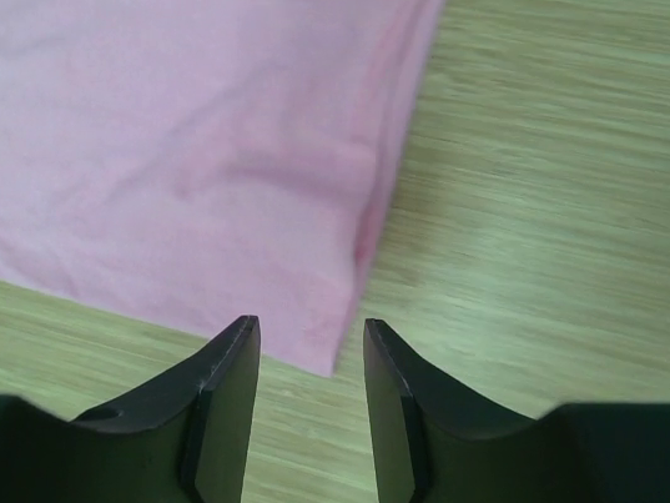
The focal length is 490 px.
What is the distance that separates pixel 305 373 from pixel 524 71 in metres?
0.179

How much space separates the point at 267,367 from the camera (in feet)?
0.859

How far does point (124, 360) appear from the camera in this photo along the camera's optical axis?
10.84 inches

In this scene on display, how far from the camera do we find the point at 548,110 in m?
0.217

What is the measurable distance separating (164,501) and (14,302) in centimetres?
27.5

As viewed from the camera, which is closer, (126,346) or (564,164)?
(564,164)

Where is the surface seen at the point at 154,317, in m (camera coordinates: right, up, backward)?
(-0.101, -0.037, -0.267)

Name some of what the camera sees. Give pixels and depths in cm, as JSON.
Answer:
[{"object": "pink t-shirt", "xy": [166, 131], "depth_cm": 24.4}]

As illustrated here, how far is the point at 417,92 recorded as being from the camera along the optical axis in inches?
8.79

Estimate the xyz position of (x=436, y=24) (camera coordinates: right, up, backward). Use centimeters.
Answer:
(4.4, 9.9, -21.7)

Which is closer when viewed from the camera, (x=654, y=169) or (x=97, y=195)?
(x=654, y=169)

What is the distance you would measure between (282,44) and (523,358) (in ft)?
0.620

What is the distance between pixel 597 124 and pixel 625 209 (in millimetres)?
40

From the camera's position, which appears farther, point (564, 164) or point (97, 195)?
point (97, 195)

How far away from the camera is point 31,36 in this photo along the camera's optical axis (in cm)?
24.5

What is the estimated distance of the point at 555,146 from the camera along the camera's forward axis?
0.718ft

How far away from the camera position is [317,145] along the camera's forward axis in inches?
9.24

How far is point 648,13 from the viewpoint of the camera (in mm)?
204
